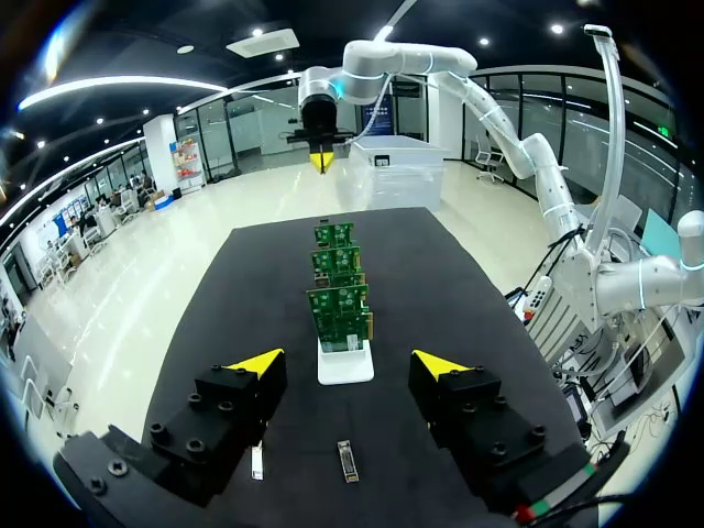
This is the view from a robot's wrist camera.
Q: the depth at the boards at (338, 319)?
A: 0.27 m
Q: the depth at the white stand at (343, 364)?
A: 0.32 m
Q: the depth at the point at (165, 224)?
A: 3.22 m
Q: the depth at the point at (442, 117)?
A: 4.26 m
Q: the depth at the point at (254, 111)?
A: 4.31 m
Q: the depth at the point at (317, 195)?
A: 3.28 m
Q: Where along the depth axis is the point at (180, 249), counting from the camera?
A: 2.37 m
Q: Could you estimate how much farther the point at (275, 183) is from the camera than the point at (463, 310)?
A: 3.67 m
